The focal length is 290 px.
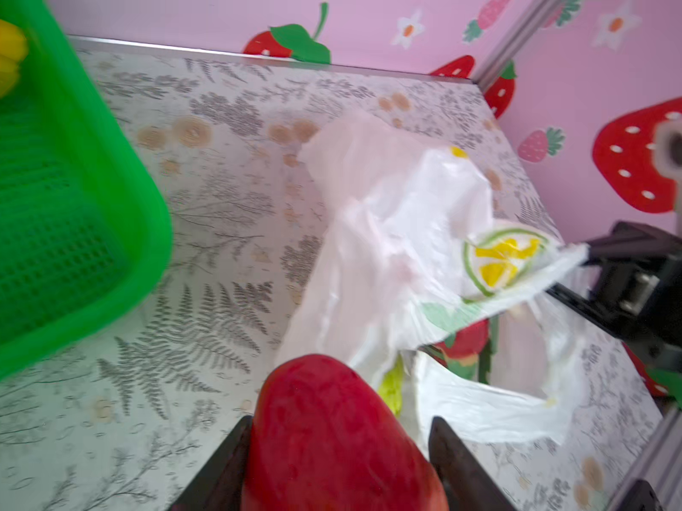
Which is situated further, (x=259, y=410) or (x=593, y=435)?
(x=593, y=435)

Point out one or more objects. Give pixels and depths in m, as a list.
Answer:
- red fruit [335,433]: 0.072 m

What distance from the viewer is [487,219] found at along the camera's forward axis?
0.182 meters

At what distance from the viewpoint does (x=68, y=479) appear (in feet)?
0.660

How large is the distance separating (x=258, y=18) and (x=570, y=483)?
722 millimetres

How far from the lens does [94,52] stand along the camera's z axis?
0.334m

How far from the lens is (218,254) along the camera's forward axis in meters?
0.300

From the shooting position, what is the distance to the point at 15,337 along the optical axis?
0.218 meters

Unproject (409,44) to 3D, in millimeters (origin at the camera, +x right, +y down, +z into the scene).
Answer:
(127, -364, 543)

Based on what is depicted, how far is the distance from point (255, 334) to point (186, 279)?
0.274ft

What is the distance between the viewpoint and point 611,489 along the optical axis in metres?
0.384

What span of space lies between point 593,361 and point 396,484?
0.587 metres

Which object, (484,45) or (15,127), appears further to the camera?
(484,45)

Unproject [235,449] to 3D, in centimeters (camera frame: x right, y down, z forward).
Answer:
(-2.8, 4.9, 7.6)

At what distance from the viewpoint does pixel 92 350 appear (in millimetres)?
234

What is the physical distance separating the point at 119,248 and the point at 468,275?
0.979 feet

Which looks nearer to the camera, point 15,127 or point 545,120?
point 15,127

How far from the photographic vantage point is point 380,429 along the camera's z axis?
0.074 meters
